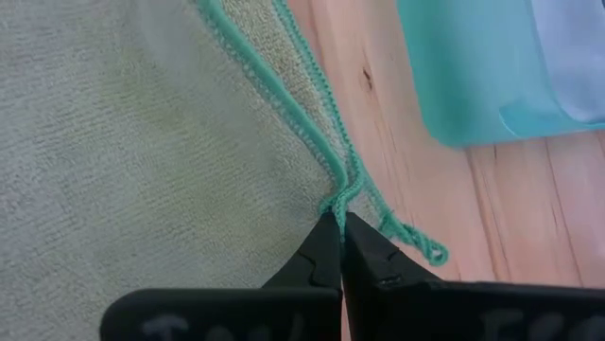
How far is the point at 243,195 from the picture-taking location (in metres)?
0.127

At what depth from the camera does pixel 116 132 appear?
11.4 cm

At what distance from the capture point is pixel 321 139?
0.136m

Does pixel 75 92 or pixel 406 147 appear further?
pixel 406 147

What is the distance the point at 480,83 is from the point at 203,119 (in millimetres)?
143

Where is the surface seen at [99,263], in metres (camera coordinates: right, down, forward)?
(-0.073, 0.033, 0.108)

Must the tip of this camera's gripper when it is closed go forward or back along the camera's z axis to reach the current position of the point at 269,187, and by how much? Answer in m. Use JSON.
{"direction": "forward", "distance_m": 0.021}

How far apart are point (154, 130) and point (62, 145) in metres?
0.031

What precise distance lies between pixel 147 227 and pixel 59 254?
29mm

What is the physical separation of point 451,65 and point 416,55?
1.9 centimetres

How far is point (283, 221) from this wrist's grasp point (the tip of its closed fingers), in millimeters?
29

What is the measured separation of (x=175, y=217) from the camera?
0.118 metres

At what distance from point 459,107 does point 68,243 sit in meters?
0.187

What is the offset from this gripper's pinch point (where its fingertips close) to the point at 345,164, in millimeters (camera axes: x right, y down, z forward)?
(9, -22, 32)

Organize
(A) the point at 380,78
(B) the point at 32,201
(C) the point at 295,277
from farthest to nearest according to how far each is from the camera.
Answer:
(A) the point at 380,78 → (B) the point at 32,201 → (C) the point at 295,277

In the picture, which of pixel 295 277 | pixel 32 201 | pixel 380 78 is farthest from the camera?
pixel 380 78

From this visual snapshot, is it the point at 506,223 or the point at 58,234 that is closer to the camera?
the point at 58,234

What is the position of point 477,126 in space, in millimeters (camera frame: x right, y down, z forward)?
(95, -25, 166)

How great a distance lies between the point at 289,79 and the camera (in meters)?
0.133

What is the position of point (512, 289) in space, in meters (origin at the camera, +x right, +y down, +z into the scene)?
(0.024, 0.014, 0.036)

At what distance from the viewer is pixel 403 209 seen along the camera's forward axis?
0.507 ft

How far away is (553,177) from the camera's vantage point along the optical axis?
0.199 metres

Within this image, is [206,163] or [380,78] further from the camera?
[380,78]

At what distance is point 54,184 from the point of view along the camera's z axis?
107 millimetres

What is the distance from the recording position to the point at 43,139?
107mm

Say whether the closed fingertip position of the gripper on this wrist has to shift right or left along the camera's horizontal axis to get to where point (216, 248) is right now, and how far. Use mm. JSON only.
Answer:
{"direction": "left", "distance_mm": 45}
